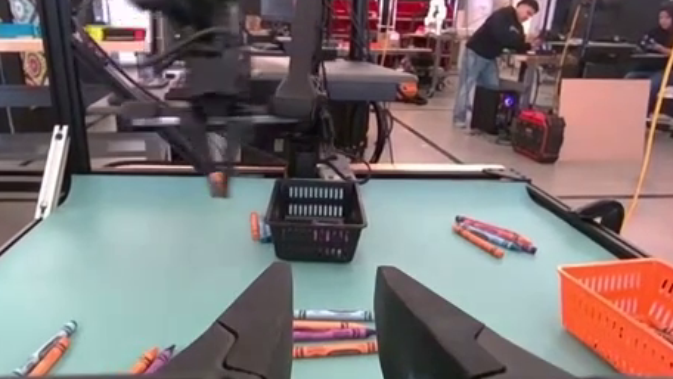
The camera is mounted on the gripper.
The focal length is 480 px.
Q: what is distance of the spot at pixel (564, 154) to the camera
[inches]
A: 158.2 in
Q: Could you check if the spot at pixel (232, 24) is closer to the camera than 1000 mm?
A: yes
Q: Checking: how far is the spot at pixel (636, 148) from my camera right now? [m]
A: 4.014 m
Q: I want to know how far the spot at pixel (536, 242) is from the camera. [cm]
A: 63.0 cm
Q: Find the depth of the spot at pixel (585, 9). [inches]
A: 165.3 in
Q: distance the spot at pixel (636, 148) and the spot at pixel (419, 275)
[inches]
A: 164.7 in
